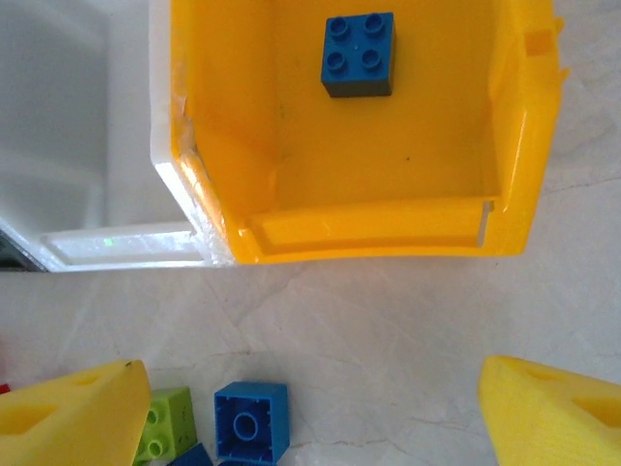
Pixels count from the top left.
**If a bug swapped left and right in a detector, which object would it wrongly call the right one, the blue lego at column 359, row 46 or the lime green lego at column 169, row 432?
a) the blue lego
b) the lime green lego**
b) the lime green lego

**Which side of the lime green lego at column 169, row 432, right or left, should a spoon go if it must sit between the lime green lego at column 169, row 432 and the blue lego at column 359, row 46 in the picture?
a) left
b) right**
b) right

